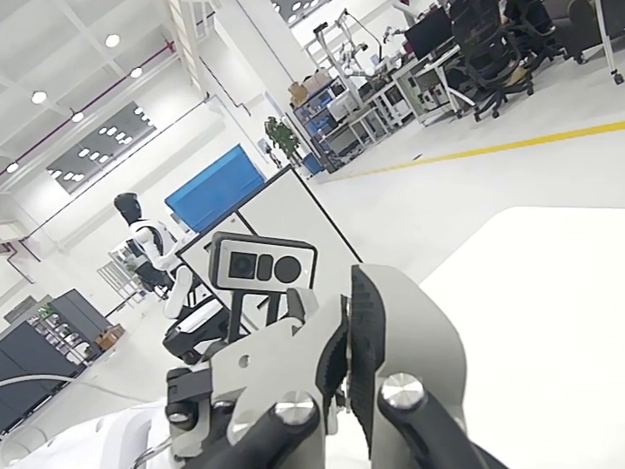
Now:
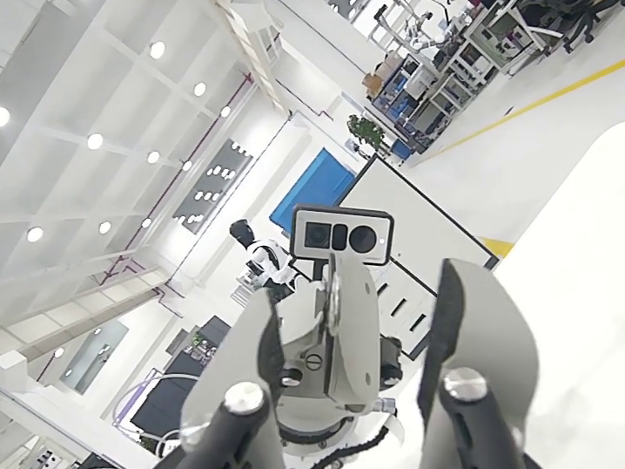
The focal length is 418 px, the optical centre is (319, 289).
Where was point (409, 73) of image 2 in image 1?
[335, 94]
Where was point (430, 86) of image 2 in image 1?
[351, 113]
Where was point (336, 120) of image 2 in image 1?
[254, 117]
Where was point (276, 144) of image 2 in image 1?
[185, 122]
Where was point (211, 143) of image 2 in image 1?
[111, 101]
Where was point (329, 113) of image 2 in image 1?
[248, 108]
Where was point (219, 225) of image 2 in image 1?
[101, 191]
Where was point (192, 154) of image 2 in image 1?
[87, 107]
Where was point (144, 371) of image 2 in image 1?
out of view
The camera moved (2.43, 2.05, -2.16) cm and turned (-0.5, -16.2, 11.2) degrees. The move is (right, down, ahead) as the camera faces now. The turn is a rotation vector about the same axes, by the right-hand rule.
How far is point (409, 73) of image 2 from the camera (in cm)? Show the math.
In image 1: (335, 94)
Lens distortion: small
With the camera's turn undone = (335, 94) rotated by (0.5, 16.2, -11.2) degrees = (416, 71)
Disparity in x = 416 - 409 = 7 px, too small to triangulate
Estimated depth: about 611.9 cm
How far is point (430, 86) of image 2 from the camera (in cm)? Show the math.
In image 1: (351, 113)
Lens distortion: small
With the camera's turn undone = (351, 113) rotated by (0.5, 16.2, -11.2) degrees = (437, 84)
Disparity in x = 437 - 430 = 7 px, too small to triangulate
Estimated depth: about 615.1 cm
